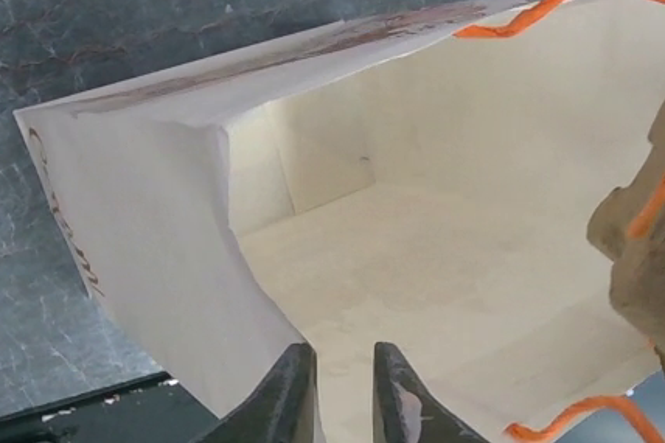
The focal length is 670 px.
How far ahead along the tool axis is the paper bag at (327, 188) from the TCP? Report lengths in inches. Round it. 9in
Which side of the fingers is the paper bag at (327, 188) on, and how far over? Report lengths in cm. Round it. 1cm to the left
